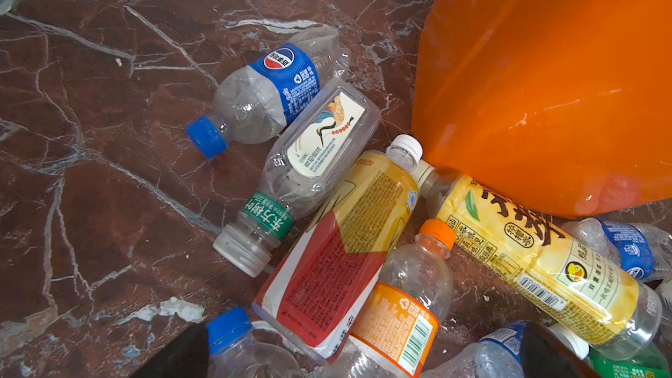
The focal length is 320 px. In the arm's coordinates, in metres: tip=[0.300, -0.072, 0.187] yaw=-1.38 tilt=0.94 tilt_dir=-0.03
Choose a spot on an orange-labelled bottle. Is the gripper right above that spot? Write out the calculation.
Orange-labelled bottle: pixel (397, 322)
Going straight down, the gripper lands at: (306, 335)
Offset right in the image: about 0.064 m
Offset up in the image: about 0.006 m
Image right, in the arm's axes = (cos(yaw), sin(yaw)) = (cos(-1.38), sin(-1.38)) = (0.190, -0.982)
Image up, in the arm's axes = (-sin(yaw), cos(yaw)) = (0.982, 0.190)
Move = offset right * image right + offset up * image up = 0.064 * (0.190, -0.982) + 0.006 * (0.982, 0.190) = (0.018, -0.062) m
New position = tip + move = (0.300, -0.072) + (0.018, -0.062) = (0.318, -0.134) m
Distance to move = sqrt(0.018^2 + (-0.062)^2) = 0.065 m
Lined up (within 0.02 m)? 0.065 >= 0.02, so no
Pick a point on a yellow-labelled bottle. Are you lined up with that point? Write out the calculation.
Yellow-labelled bottle: pixel (543, 263)
Going straight down, the gripper lands at: (306, 335)
Offset right in the image: about 0.193 m
Offset up in the image: about 0.047 m
Image right, in the arm's axes = (cos(yaw), sin(yaw)) = (cos(-1.38), sin(-1.38)) = (0.190, -0.982)
Image up, in the arm's axes = (-sin(yaw), cos(yaw)) = (0.982, 0.190)
Move = offset right * image right + offset up * image up = 0.193 * (0.190, -0.982) + 0.047 * (0.982, 0.190) = (0.083, -0.181) m
New position = tip + move = (0.300, -0.072) + (0.083, -0.181) = (0.383, -0.253) m
Distance to move = sqrt(0.083^2 + (-0.181)^2) = 0.199 m
Lined up (within 0.02 m)? 0.199 >= 0.02, so no
